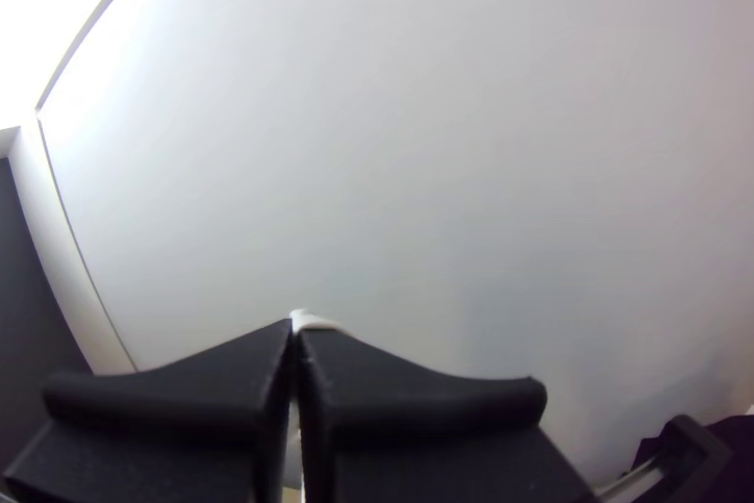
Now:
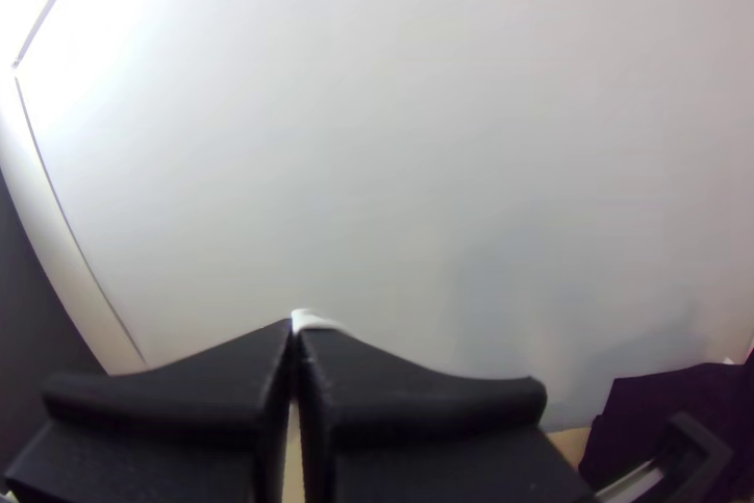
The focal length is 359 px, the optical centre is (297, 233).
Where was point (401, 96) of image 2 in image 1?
[434, 162]
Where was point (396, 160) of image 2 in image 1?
[427, 229]
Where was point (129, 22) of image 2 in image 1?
[153, 74]
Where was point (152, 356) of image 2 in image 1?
hidden
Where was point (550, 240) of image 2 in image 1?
[582, 304]
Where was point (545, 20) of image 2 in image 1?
[578, 76]
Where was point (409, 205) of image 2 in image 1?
[440, 275]
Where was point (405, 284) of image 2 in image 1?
[434, 353]
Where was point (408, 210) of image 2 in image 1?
[439, 280]
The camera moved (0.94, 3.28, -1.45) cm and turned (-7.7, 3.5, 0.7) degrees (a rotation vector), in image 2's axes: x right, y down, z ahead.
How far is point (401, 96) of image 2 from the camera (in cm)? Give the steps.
Same point in image 1: (434, 162)
Lens distortion: too large to triangulate
Estimated depth ≈ 45.4 cm
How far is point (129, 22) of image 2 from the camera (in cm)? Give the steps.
Same point in image 1: (153, 74)
Lens distortion: too large to triangulate
Estimated depth ≈ 59.5 cm
